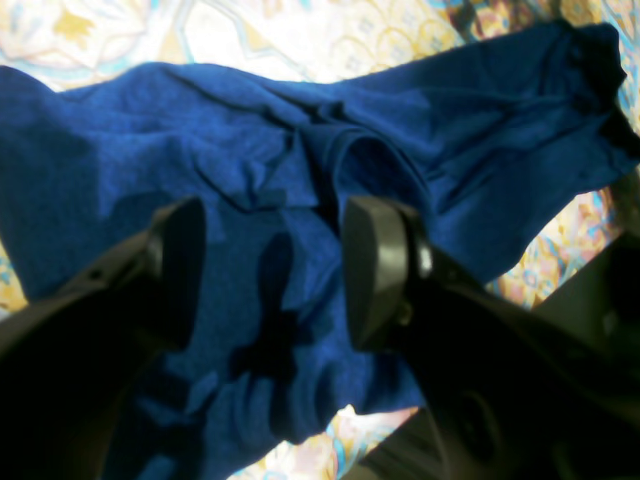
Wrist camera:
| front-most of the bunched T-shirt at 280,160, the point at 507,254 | bunched T-shirt at 280,160 |
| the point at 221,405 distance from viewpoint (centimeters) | 15 |
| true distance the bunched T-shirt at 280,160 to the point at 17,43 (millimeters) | 118 |
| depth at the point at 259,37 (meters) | 0.19 |
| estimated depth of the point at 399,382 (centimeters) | 19 |
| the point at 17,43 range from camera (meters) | 0.14 |
